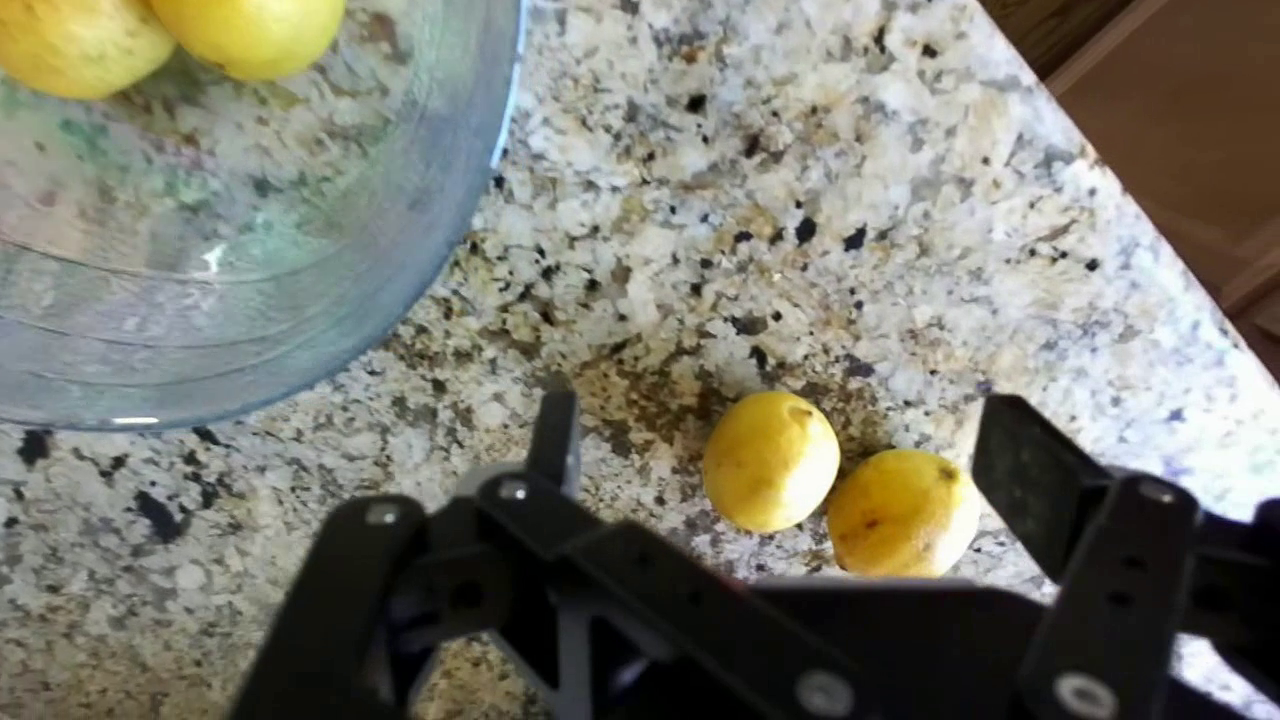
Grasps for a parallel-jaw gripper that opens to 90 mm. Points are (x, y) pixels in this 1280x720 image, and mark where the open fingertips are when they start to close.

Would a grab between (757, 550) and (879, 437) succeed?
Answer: No

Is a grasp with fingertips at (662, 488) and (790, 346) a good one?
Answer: No

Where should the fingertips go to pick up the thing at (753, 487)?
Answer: [[677, 471], [857, 430]]

